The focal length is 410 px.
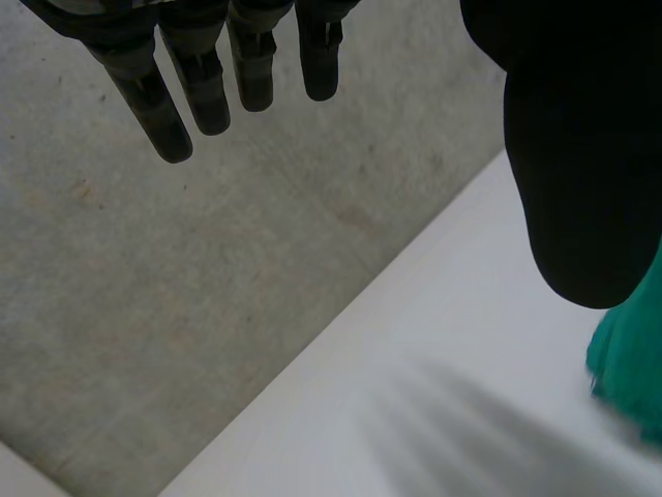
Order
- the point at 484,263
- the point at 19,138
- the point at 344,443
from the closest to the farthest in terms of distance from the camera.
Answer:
the point at 344,443, the point at 484,263, the point at 19,138

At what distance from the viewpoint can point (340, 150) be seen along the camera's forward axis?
0.681 metres

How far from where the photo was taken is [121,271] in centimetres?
60.6

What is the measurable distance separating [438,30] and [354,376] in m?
0.613

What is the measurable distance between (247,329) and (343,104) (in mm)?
405

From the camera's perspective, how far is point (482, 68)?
0.737 meters

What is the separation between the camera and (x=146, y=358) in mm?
619

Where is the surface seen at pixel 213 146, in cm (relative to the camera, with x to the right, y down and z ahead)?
(-18.5, -16.5, 63.2)

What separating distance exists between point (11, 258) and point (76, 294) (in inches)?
3.83

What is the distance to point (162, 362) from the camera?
0.624m

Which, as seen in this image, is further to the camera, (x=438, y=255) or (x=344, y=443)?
(x=438, y=255)

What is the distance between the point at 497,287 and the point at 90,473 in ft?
2.096

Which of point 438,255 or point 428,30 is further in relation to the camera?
point 428,30

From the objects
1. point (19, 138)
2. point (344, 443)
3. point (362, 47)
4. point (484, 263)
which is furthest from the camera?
point (362, 47)

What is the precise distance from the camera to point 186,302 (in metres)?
0.630

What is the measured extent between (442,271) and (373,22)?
45.6cm

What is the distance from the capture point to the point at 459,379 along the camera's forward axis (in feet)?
1.069

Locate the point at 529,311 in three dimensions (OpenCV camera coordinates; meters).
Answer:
(0.162, 0.048, 0.331)

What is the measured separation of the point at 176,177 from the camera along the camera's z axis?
0.621 meters

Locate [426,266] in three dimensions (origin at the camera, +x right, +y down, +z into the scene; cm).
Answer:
(13.1, 2.0, 56.5)

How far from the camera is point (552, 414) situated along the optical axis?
9.49 inches

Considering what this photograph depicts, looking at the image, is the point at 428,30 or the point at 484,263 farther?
the point at 428,30

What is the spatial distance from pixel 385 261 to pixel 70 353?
50.8 cm
